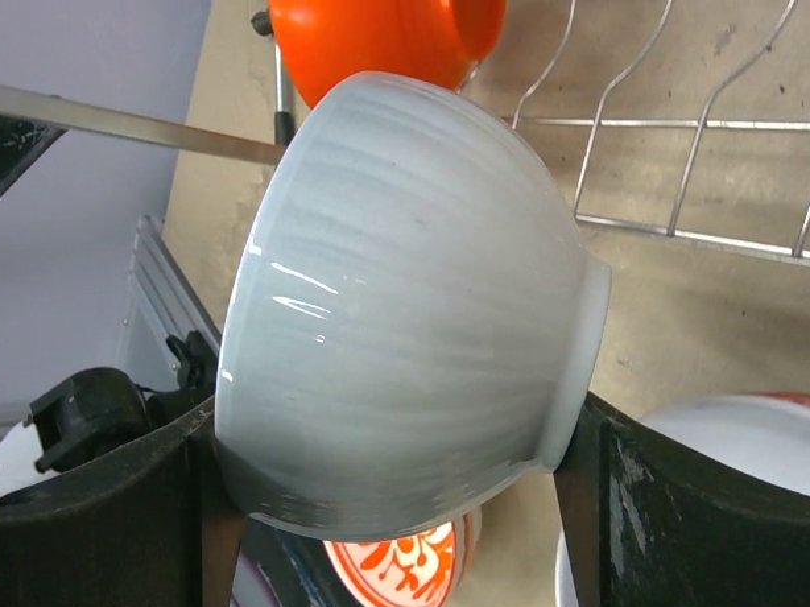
- true width of the white bowl at (421, 289): 6.9 centimetres
- which nearer the white bowl at (421, 289) vs the orange bowl at (417, 38): The white bowl
- camera-to-dish rack distance: 20.8 centimetres
